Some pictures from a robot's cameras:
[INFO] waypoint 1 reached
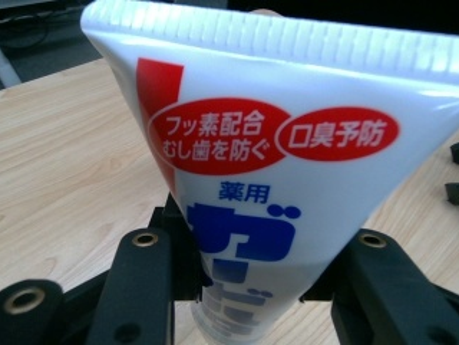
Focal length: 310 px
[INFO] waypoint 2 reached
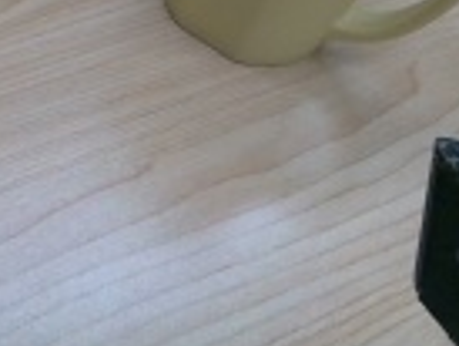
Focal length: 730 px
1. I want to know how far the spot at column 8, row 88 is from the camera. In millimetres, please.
245 millimetres
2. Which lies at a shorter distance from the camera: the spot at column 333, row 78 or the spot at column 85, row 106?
the spot at column 85, row 106
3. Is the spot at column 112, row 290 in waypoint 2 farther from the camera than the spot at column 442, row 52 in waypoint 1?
yes
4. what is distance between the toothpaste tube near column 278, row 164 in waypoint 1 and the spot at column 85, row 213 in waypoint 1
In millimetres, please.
253 millimetres
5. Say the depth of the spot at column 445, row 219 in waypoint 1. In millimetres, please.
319 millimetres
